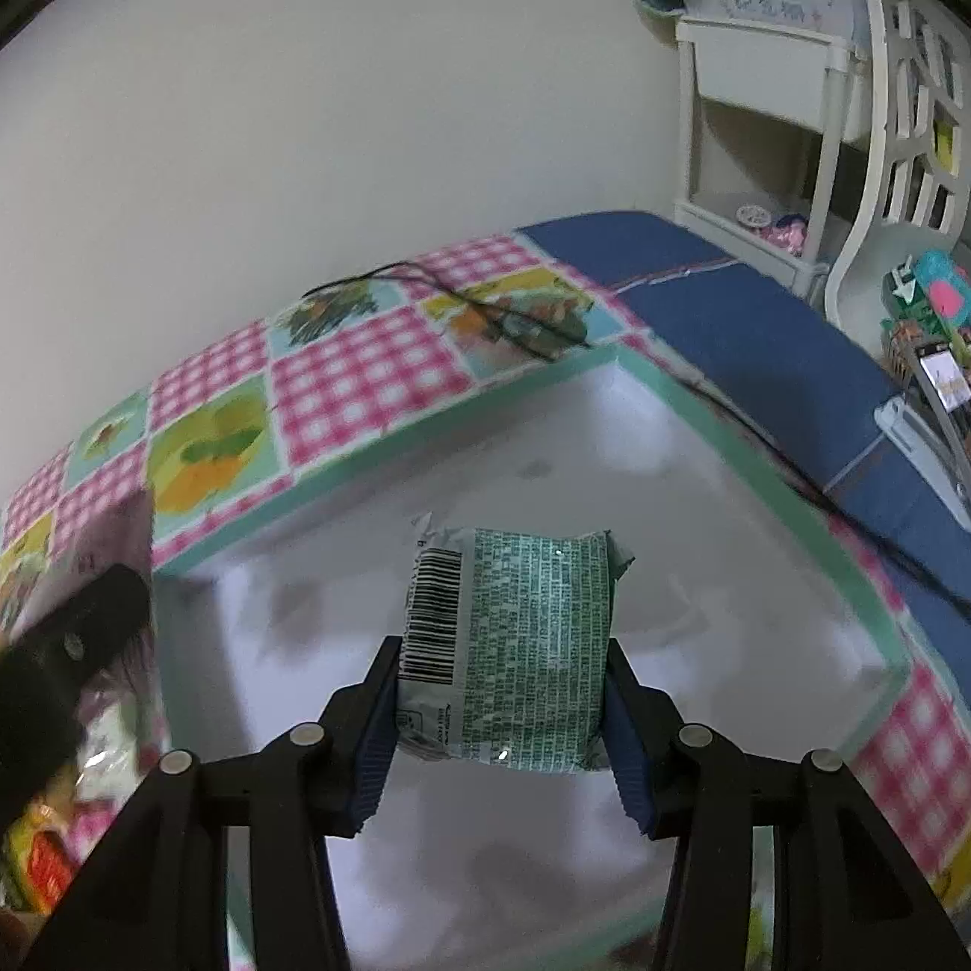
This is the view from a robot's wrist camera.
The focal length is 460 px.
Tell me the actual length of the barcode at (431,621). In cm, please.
3.1 cm

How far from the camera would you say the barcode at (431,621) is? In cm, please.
10.2 cm

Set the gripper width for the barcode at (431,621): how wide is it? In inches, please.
0.5 in

